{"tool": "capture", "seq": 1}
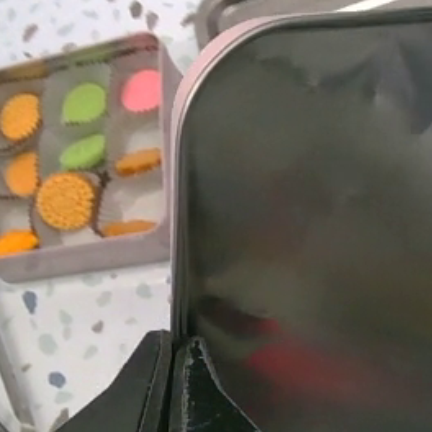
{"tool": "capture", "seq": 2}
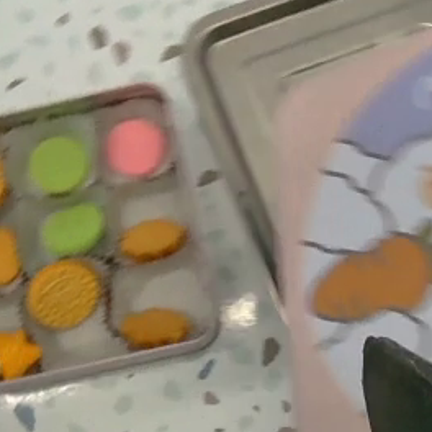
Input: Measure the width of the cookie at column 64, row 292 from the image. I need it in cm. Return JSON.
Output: {"estimate_cm": 5.2}
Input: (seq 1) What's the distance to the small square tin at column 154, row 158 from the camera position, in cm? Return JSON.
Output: {"estimate_cm": 51.1}
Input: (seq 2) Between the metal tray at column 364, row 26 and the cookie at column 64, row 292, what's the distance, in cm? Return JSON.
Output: {"estimate_cm": 30.4}
